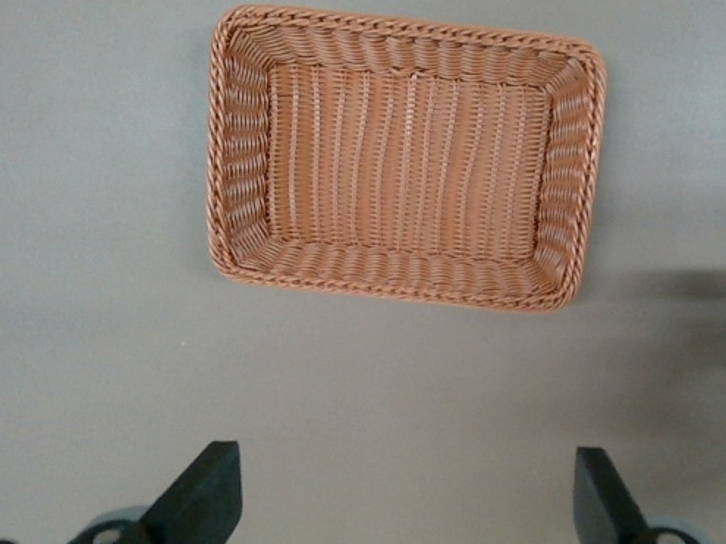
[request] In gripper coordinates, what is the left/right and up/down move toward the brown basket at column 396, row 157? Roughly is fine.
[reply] Aligning the claw with the brown basket at column 396, row 157 in the end effector's frame takes 0.04 meters left and 0.13 meters up.
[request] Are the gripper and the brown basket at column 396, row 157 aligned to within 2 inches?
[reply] Nope.
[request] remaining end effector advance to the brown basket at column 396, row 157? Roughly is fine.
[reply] Along the gripper's pointing direction, the brown basket at column 396, row 157 lies ahead of the fingertips by 0.41 meters.
